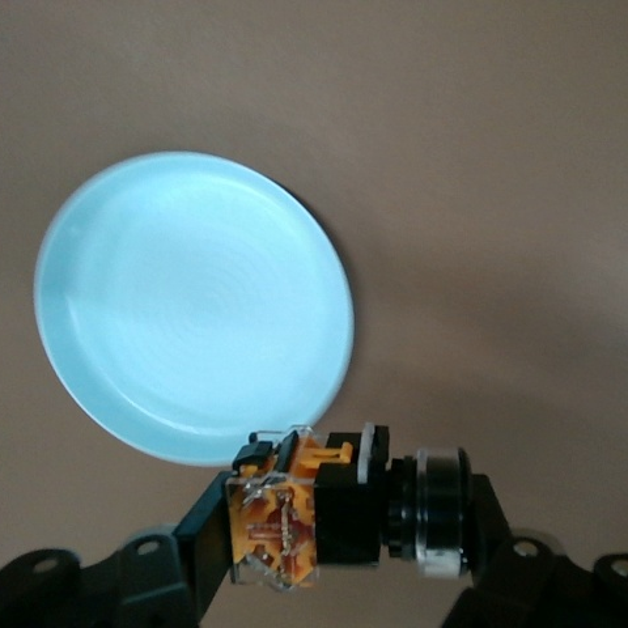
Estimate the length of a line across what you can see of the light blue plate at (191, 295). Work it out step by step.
True size ≈ 18.2 cm
Edge pixels: (55, 368), (327, 240)
Size in the image = √((327 - 55)² + (368 - 240)²) = 301 px
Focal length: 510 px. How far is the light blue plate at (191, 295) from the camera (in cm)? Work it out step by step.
Depth = focal length × true size / size in the image = 510 × 18.2 / 301 = 30.8 cm
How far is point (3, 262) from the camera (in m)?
0.308
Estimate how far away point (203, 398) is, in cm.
32.0
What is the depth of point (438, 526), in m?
0.131
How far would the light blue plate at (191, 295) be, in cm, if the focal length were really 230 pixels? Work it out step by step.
Depth = focal length × true size / size in the image = 230 × 18.2 / 301 = 13.9 cm
